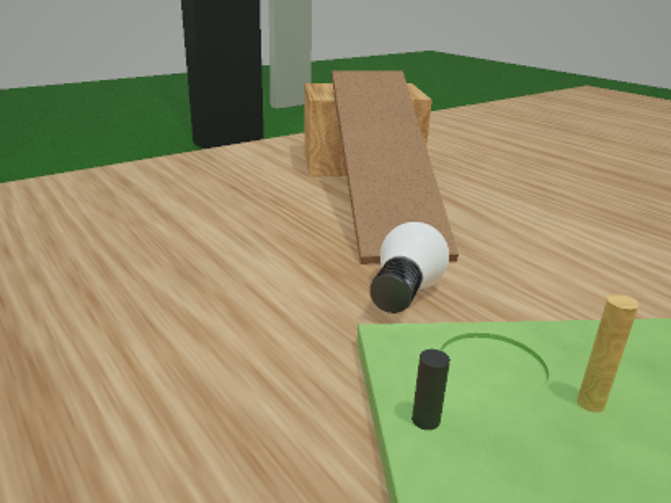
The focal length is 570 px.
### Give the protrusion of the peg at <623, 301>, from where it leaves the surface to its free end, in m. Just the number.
0.054

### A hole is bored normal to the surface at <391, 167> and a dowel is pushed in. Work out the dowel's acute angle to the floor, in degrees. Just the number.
68

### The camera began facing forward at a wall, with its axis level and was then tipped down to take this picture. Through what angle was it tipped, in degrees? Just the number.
26

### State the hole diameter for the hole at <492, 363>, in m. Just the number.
0.053

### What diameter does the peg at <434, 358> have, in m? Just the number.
0.012

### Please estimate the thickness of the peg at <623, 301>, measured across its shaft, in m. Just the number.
0.012

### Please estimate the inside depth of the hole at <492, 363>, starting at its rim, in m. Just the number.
0.003

